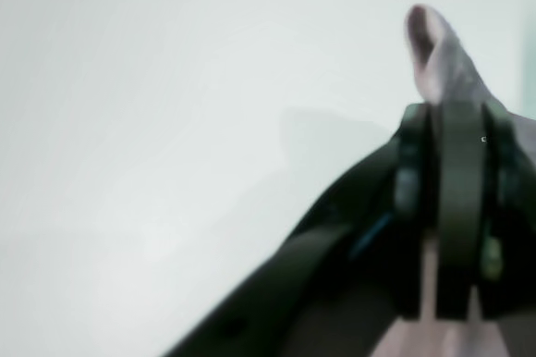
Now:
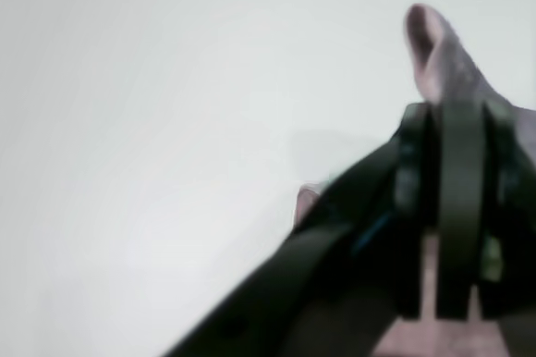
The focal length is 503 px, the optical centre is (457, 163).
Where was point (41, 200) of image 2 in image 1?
[7, 254]
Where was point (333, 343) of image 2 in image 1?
on the gripper
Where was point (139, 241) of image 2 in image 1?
[114, 304]
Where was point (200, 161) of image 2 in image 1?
[187, 219]
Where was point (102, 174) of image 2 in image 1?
[77, 228]
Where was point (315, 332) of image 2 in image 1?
on the gripper
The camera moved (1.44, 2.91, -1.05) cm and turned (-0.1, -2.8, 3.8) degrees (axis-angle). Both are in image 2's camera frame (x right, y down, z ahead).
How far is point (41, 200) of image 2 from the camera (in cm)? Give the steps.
Match in image 1: (7, 254)
Lens distortion: too large to triangulate
Depth by eye ≈ 20.3 cm
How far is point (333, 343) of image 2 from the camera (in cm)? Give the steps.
Match in image 1: it moves with the camera, so can't triangulate
Depth by eye ≈ 7.7 cm
